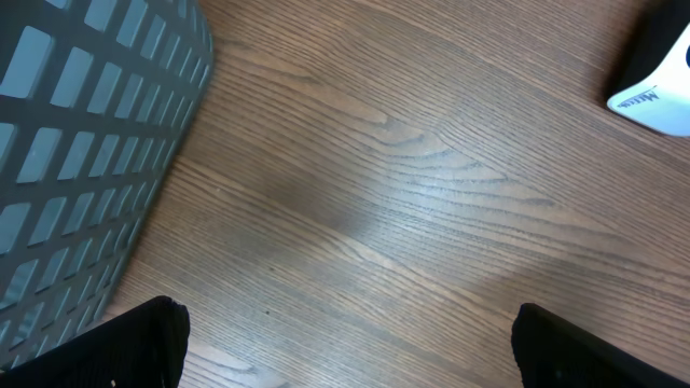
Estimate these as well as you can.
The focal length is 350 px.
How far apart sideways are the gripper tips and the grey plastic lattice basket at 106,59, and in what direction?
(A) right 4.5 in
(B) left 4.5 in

B

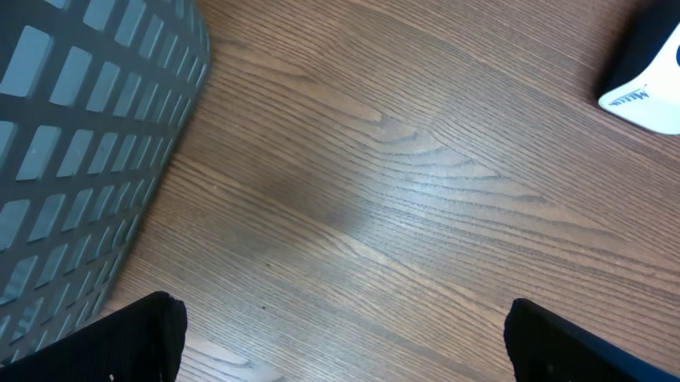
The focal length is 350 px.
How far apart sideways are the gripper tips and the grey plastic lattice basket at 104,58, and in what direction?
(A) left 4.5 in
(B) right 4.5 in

A

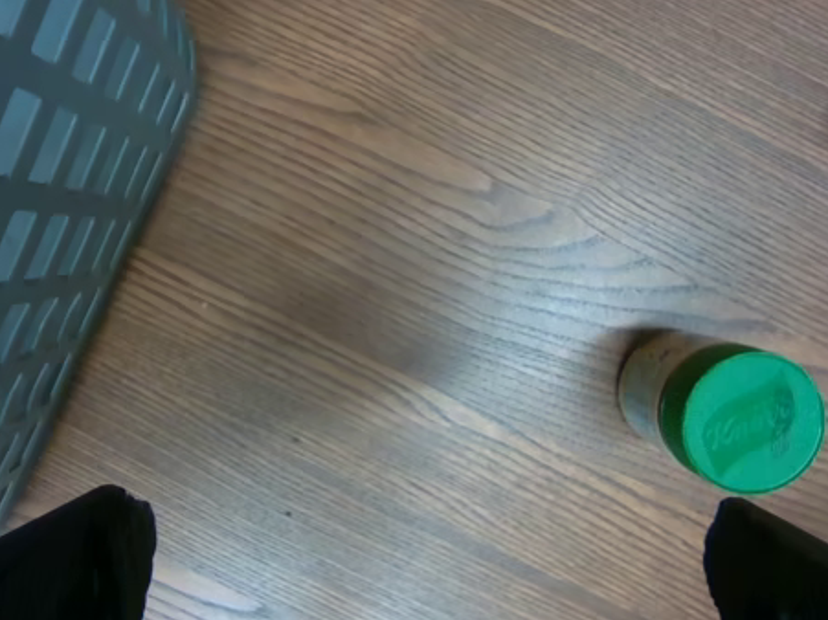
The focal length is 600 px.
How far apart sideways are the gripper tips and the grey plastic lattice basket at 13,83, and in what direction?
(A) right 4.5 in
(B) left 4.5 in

B

